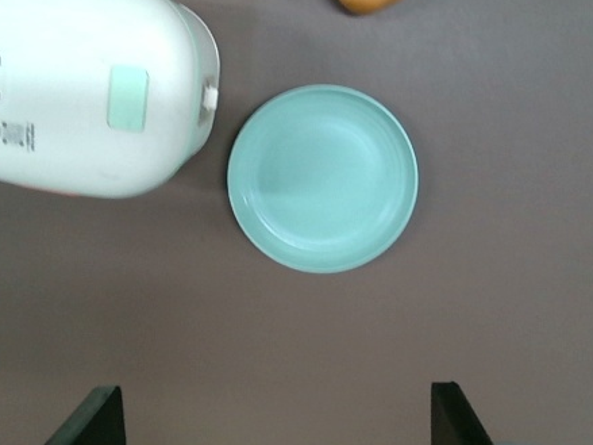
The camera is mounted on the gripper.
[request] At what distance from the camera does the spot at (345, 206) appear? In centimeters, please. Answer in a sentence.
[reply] From the lens, the spot at (345, 206) is about 57 cm away.
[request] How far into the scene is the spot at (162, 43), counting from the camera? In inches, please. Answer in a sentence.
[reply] In this image, the depth of the spot at (162, 43) is roughly 14 in.
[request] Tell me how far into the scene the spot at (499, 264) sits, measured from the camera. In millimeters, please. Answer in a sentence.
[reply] Along the camera's viewing axis, the spot at (499, 264) is 586 mm out.
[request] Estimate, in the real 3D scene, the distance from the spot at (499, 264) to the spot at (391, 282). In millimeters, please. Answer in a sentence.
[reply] The distance from the spot at (499, 264) to the spot at (391, 282) is 124 mm.
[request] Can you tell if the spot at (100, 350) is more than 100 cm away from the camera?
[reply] no
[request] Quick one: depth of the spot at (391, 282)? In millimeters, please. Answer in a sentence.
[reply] The spot at (391, 282) sits 597 mm from the camera.
